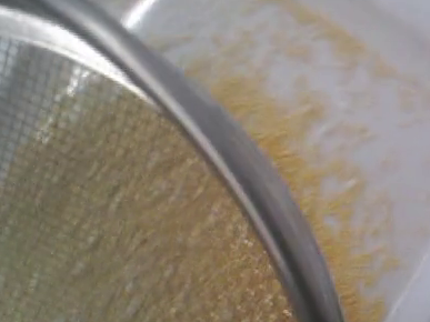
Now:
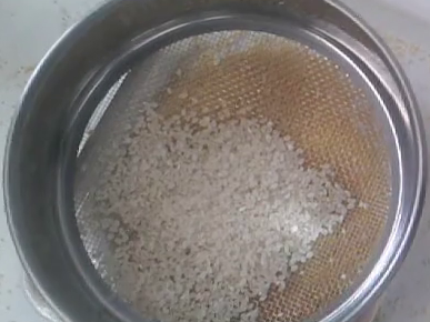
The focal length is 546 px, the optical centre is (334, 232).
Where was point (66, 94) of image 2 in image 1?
out of view
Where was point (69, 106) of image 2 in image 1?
out of view
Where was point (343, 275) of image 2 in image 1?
out of view
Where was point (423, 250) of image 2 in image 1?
out of view
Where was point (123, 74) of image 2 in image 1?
out of view
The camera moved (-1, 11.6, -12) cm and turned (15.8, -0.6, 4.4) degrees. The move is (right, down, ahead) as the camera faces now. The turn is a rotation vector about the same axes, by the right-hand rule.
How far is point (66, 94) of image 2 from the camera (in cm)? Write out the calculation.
Same point in image 1: out of view, so can't triangulate
Depth ≈ 28.8 cm
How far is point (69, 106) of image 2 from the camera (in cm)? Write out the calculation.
Same point in image 1: out of view, so can't triangulate
Depth ≈ 29.2 cm
